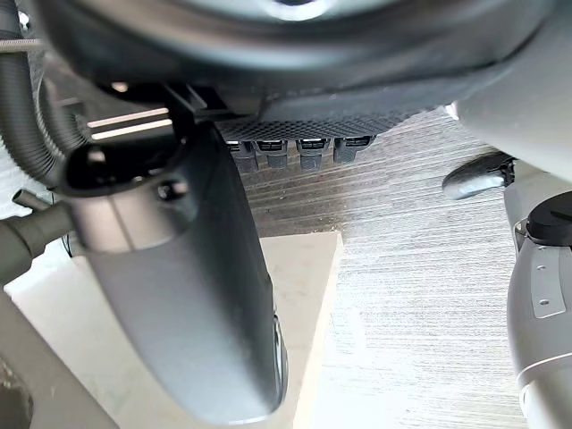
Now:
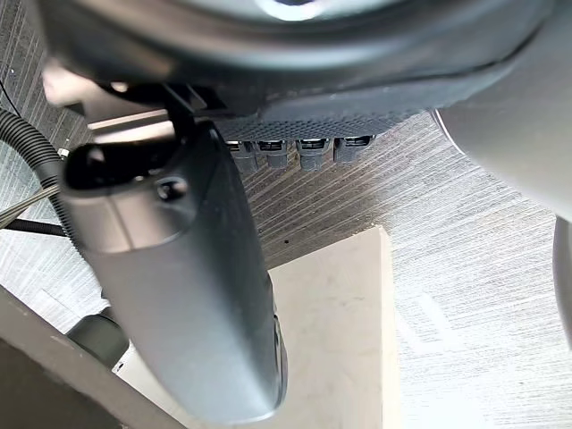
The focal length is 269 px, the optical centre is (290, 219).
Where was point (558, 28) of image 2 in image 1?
on the gripper
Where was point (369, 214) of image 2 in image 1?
[333, 217]
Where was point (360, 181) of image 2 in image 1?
[336, 183]
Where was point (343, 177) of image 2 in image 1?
[322, 173]
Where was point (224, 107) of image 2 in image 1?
on the gripper
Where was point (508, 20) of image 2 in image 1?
on the gripper
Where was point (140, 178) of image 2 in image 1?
on the gripper
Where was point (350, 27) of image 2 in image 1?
on the gripper
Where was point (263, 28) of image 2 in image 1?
on the gripper
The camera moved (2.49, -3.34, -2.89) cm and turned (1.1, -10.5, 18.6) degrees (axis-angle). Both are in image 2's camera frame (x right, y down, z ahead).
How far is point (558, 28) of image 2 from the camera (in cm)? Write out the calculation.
Match in image 1: it moves with the camera, so can't triangulate
Depth ≈ 5.5 cm
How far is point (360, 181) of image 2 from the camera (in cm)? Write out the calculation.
Match in image 1: (336, 183)
Lens distortion: small
Corrected for the turn = (336, 183) rotated by (-1.1, 10.5, -18.6) degrees = (374, 165)
Parallax in y = 165 − 181 = -16 px
Pixels from centre = 165 − 219 = -54 px
Depth = (focal length × move down − pixels from centre × move ahead) ÷ parallax = (269 × (-3.34) − (-54) × (-2.89)) ÷ (-16) = (-898.46 − 156.06) ÷ (-16) = -1054.52 ÷ (-16) = 65.9 cm
